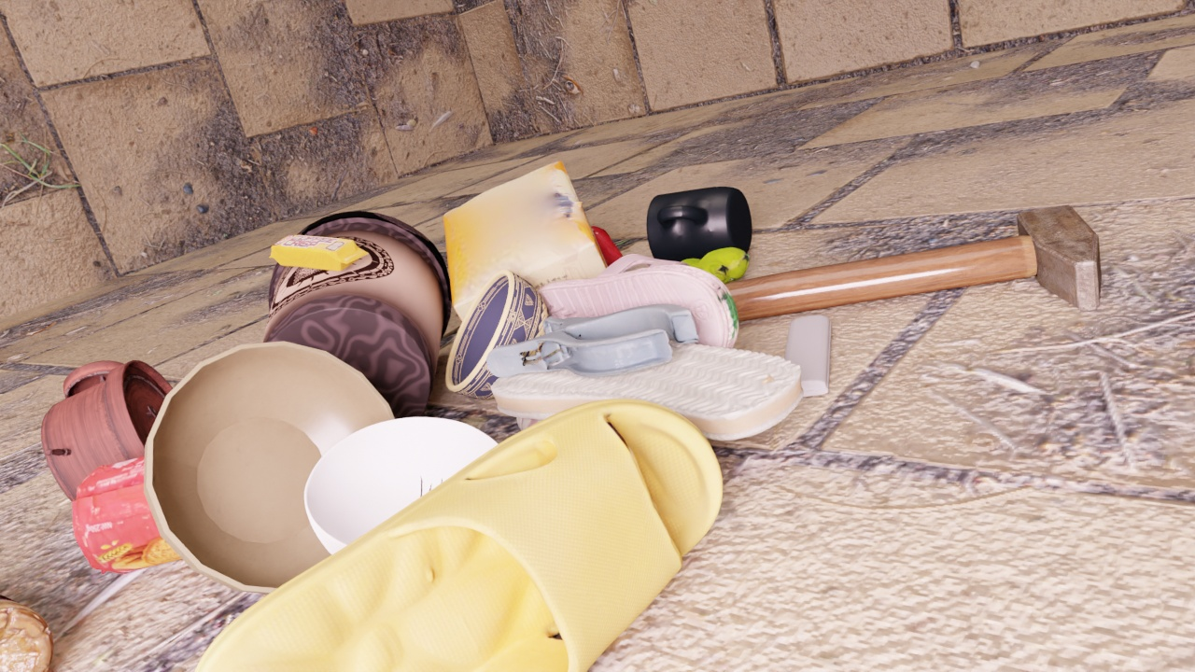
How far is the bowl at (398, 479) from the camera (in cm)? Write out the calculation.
Edge pixels: (317, 539), (482, 431)
True span ≈ 11.4 cm
Span in pixels = √((482 - 317)² + (539 - 431)²) = 197 px
Focal length ≈ 860 px
Depth = focal length × true span / span in pixels = 860 × 11.4 / 197 = 49.8 cm
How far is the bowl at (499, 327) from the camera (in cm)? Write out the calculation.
Edge pixels: (535, 287), (449, 390)
True span ≈ 11.5 cm
Span in pixels = √((535 - 449)² + (390 - 287)²) = 134 px
Depth = focal length × true span / span in pixels = 860 × 11.5 / 134 = 73.8 cm
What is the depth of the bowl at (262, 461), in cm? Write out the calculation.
Edge pixels: (313, 348), (205, 575)
True span ≈ 15.4 cm
Span in pixels = √((313 - 205)² + (575 - 348)²) = 251 px
Depth = focal length × true span / span in pixels = 860 × 15.4 / 251 = 52.8 cm
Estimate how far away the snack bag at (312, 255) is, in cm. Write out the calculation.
Edge pixels: (270, 247), (366, 255)
True span ≈ 7.8 cm
Span in pixels = √((366 - 270)² + (255 - 247)²) = 96 px
Depth = focal length × true span / span in pixels = 860 × 7.8 / 96 = 69.9 cm
